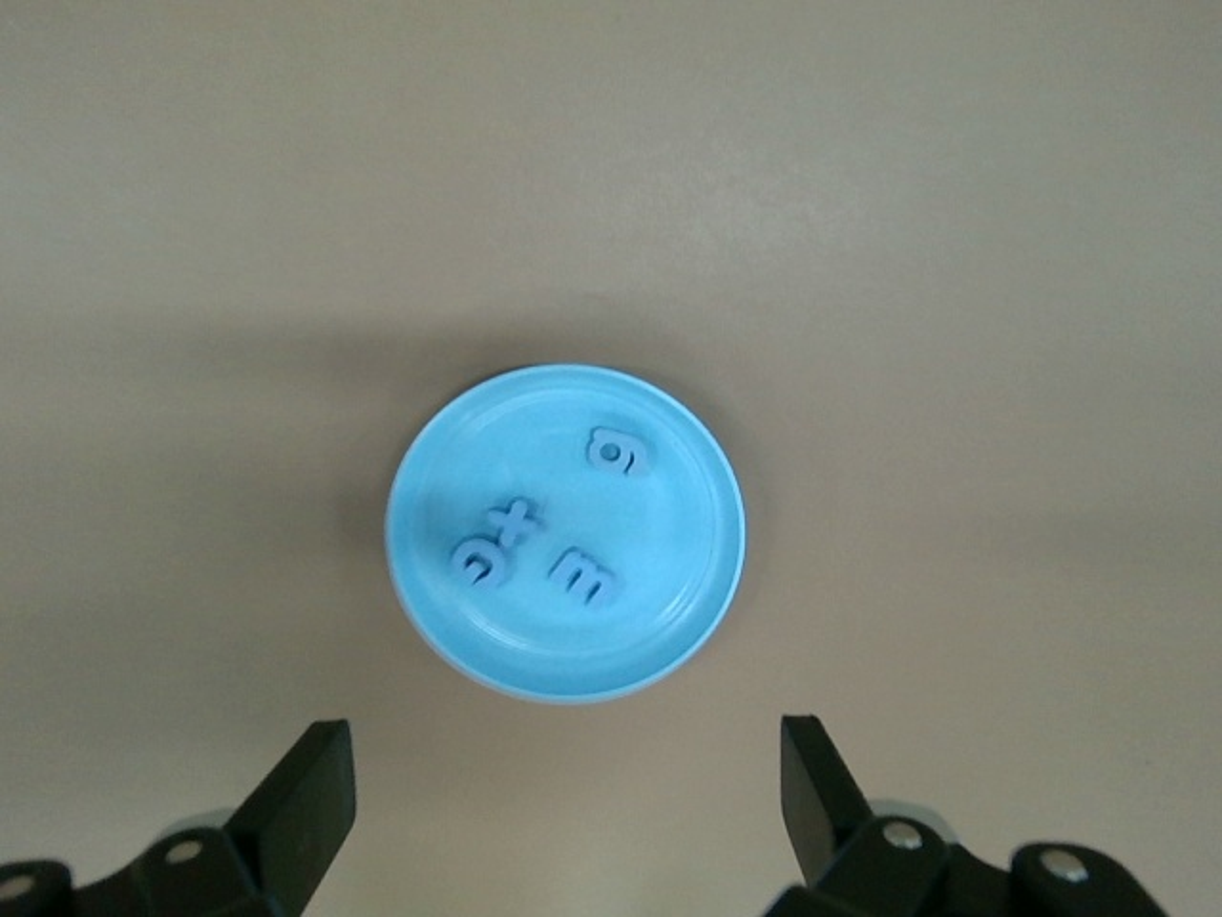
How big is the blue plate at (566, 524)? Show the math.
Actual span ≈ 19.6 cm
Opposite edges: (386, 533), (743, 533)
Span in the image = 743 - 386 = 357 px
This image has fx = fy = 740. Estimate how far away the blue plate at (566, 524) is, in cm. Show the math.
Depth = focal length * actual span / span in the image = 740 * 19.6 / 357 = 40.6 cm
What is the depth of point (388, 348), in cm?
40.3
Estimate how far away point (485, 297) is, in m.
0.397
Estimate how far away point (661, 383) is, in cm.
41.0
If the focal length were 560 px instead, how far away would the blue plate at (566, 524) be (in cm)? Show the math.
Depth = focal length * actual span / span in the image = 560 * 19.6 / 357 = 30.7 cm
